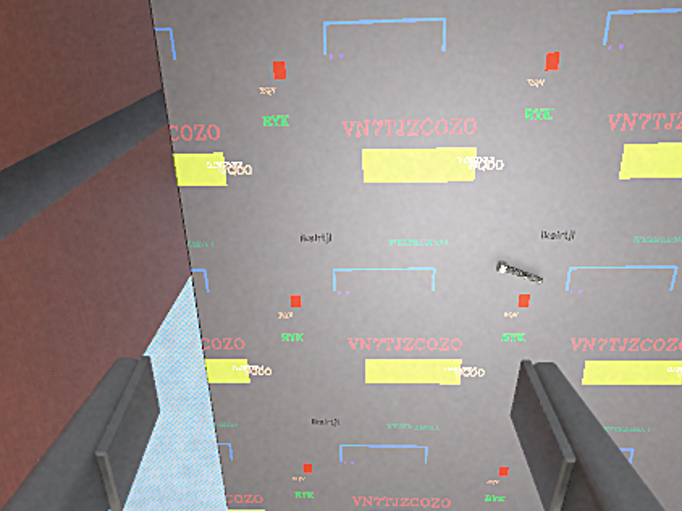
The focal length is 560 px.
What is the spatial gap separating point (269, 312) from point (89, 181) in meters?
0.42

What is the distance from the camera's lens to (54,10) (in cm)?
68.3

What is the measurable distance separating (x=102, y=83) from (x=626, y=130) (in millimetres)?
700

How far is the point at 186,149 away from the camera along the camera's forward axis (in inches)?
17.44

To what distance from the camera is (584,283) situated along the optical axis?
0.48m

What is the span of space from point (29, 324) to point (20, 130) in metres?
0.22

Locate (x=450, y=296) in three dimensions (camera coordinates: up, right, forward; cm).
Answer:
(-3.6, 9.4, 49.2)

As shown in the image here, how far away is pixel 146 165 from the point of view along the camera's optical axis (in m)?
0.97

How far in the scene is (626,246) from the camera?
1.527 feet

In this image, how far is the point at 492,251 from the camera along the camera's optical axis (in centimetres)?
47.2

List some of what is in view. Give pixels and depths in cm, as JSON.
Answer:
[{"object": "bolt", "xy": [517, 272], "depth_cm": 47.2}]

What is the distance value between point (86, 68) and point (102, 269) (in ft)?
0.92

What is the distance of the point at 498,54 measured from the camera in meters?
0.40

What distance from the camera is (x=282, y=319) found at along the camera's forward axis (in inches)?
20.02

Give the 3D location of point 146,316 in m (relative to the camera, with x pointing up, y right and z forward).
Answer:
(-0.105, -0.338, 0.975)
